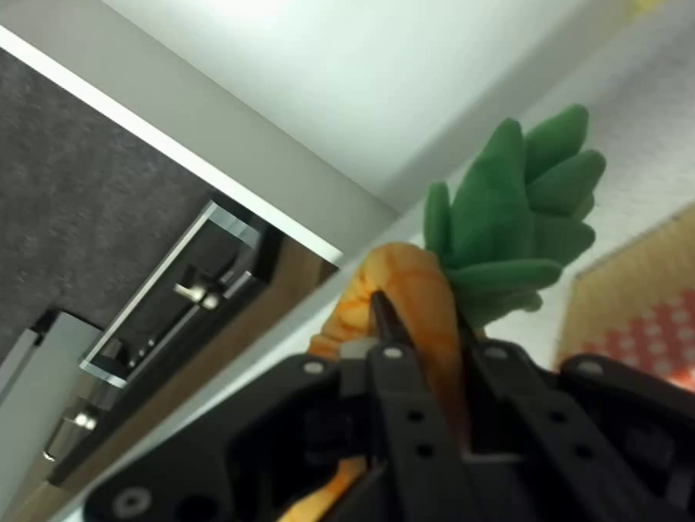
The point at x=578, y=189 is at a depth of 0.185 metres.
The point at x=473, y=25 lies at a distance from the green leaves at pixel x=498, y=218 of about 0.249 metres.
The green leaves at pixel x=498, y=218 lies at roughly 0.177 metres from the camera.
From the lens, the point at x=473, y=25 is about 0.378 metres away.
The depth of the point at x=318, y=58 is 0.404 metres.
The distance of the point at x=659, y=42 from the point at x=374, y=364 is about 0.189 metres.
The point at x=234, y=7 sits 0.384 metres from the camera.
